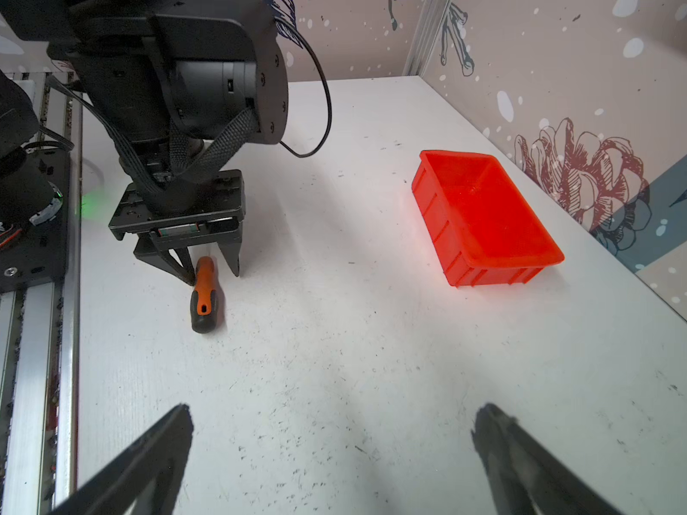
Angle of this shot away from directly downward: 38 deg
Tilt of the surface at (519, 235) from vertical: 4 deg
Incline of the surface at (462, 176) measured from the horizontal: 87 deg
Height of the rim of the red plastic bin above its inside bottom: 5.9 cm
